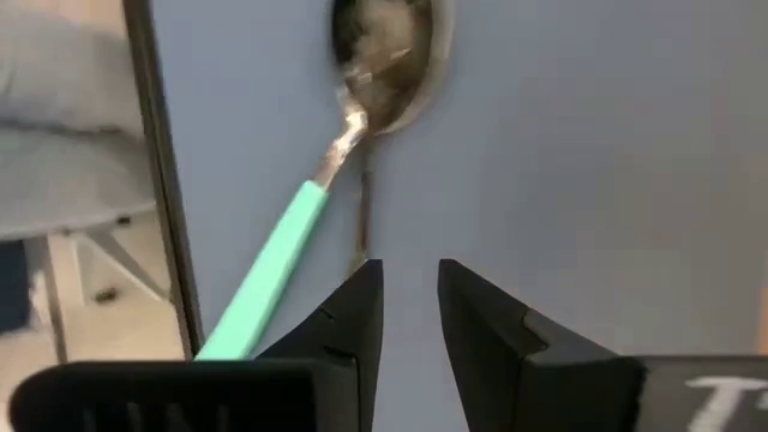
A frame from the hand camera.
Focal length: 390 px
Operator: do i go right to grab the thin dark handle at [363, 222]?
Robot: No.
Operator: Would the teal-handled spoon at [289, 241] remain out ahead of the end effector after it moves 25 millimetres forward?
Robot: Yes.
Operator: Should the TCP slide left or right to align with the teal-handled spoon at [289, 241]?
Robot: left
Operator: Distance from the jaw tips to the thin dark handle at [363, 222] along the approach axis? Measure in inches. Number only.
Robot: 2.1
